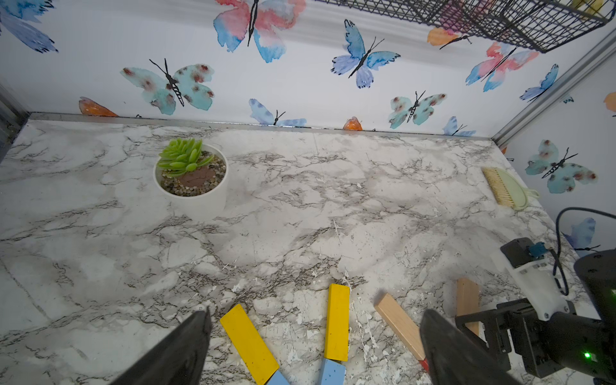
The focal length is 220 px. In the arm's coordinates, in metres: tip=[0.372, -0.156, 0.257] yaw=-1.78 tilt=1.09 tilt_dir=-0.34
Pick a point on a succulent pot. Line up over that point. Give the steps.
Succulent pot: at (191, 182)
Where the gripper would land: (268, 342)
Error right in the picture ≈ -0.125 m
Error up in the picture ≈ 0.166 m
Picture right, in the arm's axes = (cos(yaw), sin(yaw)) = (cos(-1.78), sin(-1.78)) = (-0.208, -0.978)
Picture up, in the arm's axes = (-sin(yaw), cos(yaw)) = (0.978, -0.208)
Move = error right × picture right + error up × picture up = -0.125 × (-0.208, -0.978) + 0.166 × (0.978, -0.208) = (0.188, 0.088) m
Target = tip + move = (0.372, -0.156) + (0.188, 0.088) = (0.560, -0.068) m
Distance to move = √(0.188² + 0.088²) = 0.208 m
Already lined up (within 0.02 m)? 0.208 ≥ 0.02, so no
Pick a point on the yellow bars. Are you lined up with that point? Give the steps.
Yellow bars: at (337, 321)
Where the gripper would land: (268, 342)
Error right in the picture ≈ 0.094 m
Error up in the picture ≈ 0.024 m
Picture right, in the arm's axes = (cos(yaw), sin(yaw)) = (cos(-1.78), sin(-1.78)) = (-0.208, -0.978)
Picture up, in the arm's axes = (-sin(yaw), cos(yaw)) = (0.978, -0.208)
Move = error right × picture right + error up × picture up = 0.094 × (-0.208, -0.978) + 0.024 × (0.978, -0.208) = (0.004, -0.097) m
Target = tip + move = (0.372, -0.156) + (0.004, -0.097) = (0.376, -0.253) m
Distance to move = √(0.004² + (-0.097)²) = 0.097 m
Lined up (within 0.02 m)? 0.097 ≥ 0.02, so no
